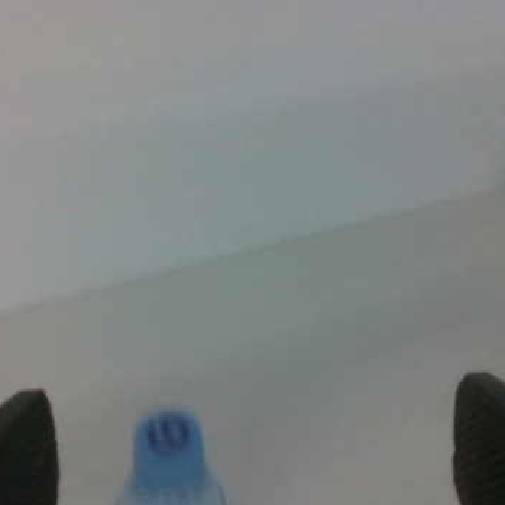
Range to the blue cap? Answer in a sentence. Seen from the camera, the blue cap lies at a depth of 306 mm.
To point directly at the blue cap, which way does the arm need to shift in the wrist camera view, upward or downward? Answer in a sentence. For the jaws to point directly at the blue cap, the camera frame direction is down.
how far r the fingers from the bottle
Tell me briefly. Measured from the fingertips, the bottle is 192 mm away.
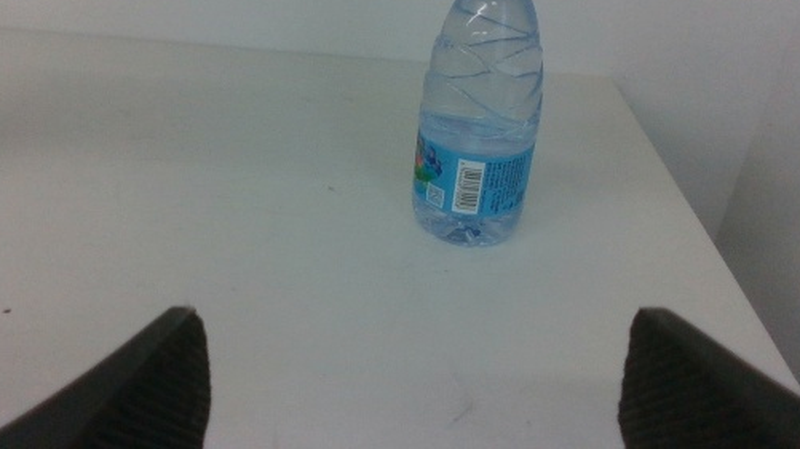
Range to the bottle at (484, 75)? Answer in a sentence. Seen from the camera, the bottle at (484, 75) lies at a depth of 367 mm.
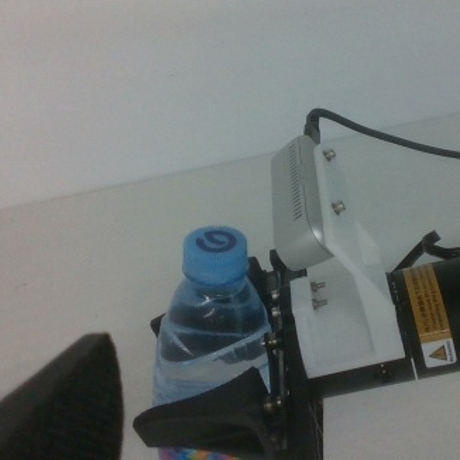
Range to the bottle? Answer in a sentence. Seen from the camera, the bottle lies at a depth of 314 mm.
